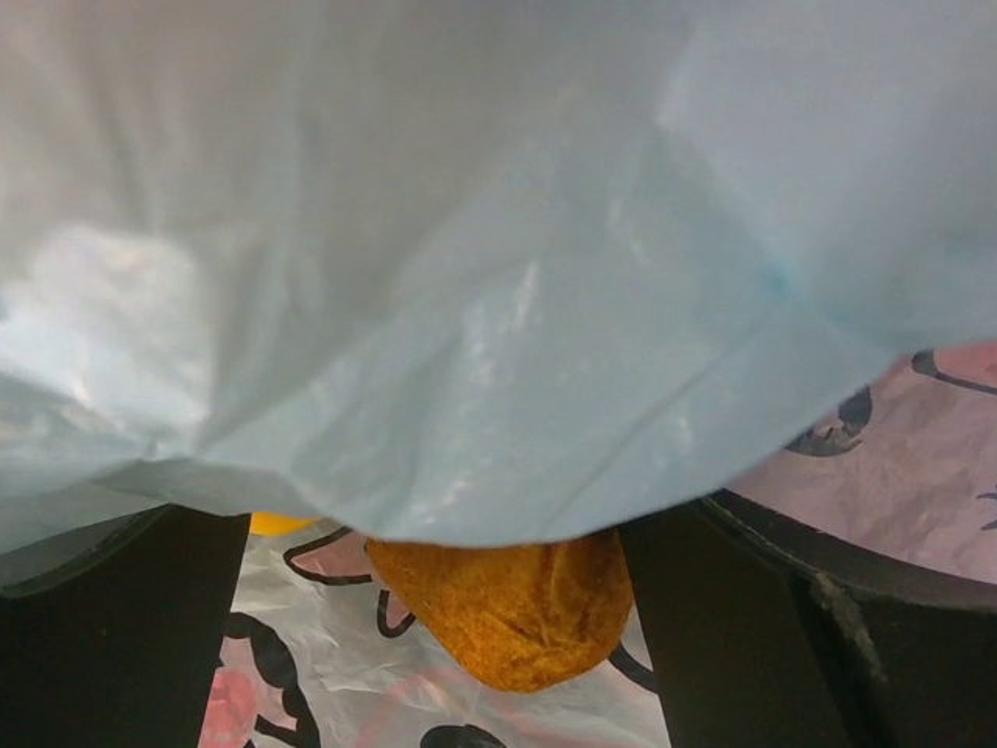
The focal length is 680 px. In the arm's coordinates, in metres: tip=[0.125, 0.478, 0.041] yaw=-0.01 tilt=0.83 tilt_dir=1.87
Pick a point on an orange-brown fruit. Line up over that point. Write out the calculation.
Orange-brown fruit: at (514, 608)
Going straight down, the gripper lands at: (445, 446)
Offset right in the picture ≈ 0.016 m
Offset up in the picture ≈ -0.038 m
Picture right, in the arm's axes = (cos(yaw), sin(yaw)) = (cos(-0.01), sin(-0.01)) = (1.000, -0.010)
Picture up, in the arm's axes = (-sin(yaw), cos(yaw)) = (0.010, 1.000)
Move = offset right × picture right + offset up × picture up = 0.016 × (1.000, -0.010) + (-0.038) × (0.010, 1.000) = (0.016, -0.038) m
Goal = tip + move = (0.125, 0.478) + (0.016, -0.038) = (0.141, 0.440) m
Distance to move = √(0.016² + (-0.038)²) = 0.041 m
Already lined up (within 0.02 m)? 0.041 ≥ 0.02, so no
